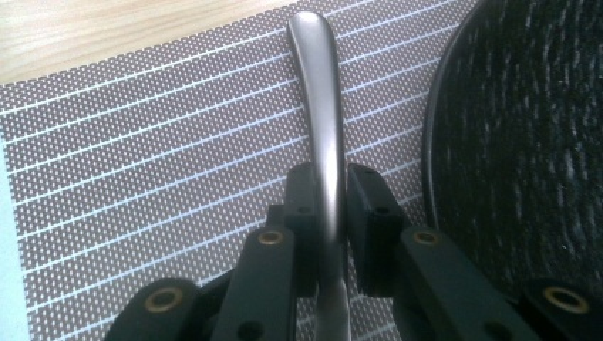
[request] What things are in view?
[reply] metal utensil handle, black gripper, dark plate, patterned mat, wooden surface
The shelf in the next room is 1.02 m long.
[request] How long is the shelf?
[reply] 1.02 m
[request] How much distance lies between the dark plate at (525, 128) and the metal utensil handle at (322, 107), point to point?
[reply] 7.8 centimetres
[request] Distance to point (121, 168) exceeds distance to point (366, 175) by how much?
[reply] 2.9 centimetres
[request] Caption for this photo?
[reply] Robot gripper around a metal utensil handle
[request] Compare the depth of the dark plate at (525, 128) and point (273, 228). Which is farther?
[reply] the dark plate at (525, 128)
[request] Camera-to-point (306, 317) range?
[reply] 9.0 centimetres
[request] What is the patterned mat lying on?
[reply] a light wooden surface
